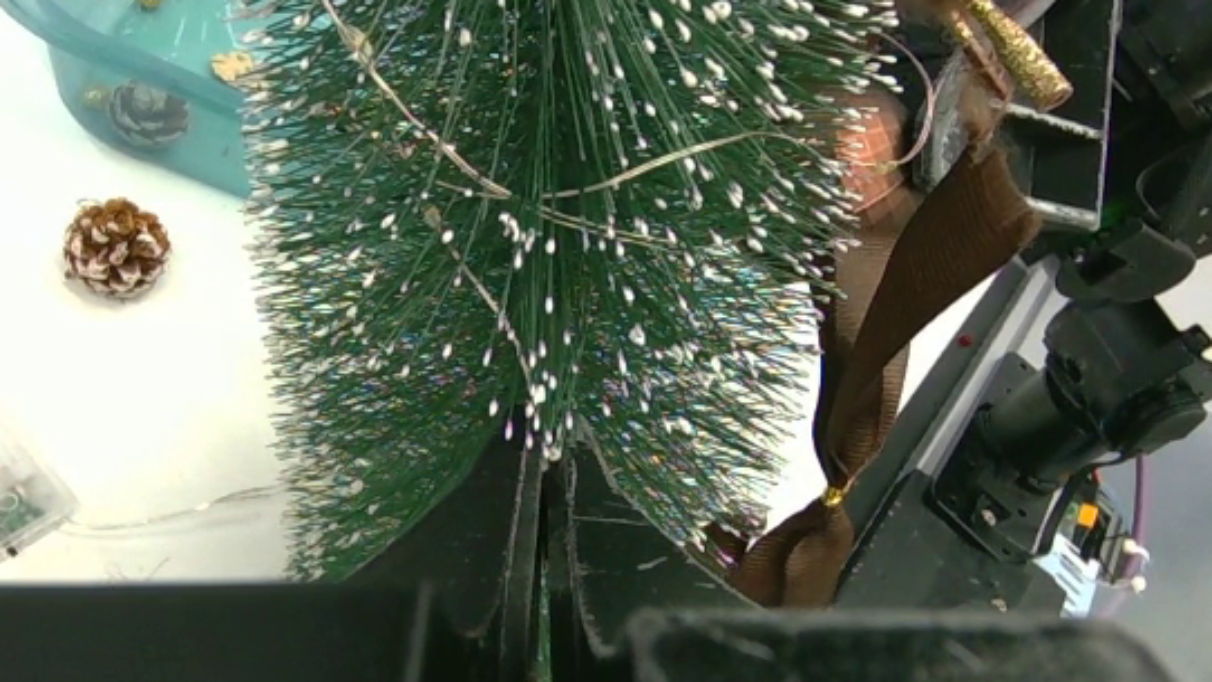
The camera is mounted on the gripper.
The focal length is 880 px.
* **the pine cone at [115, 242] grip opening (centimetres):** 4.2
